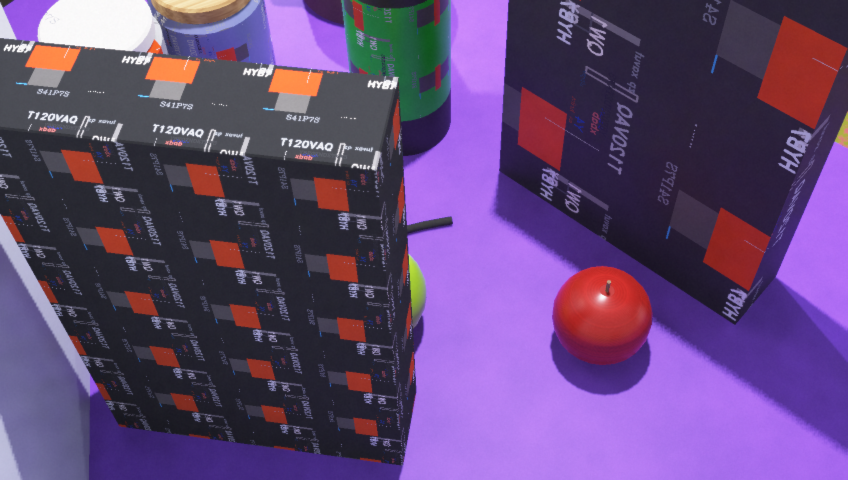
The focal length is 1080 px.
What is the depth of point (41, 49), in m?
0.491
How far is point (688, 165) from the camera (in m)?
0.666
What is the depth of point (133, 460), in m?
0.691
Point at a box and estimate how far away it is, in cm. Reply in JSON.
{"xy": [218, 241], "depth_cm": 50.8}
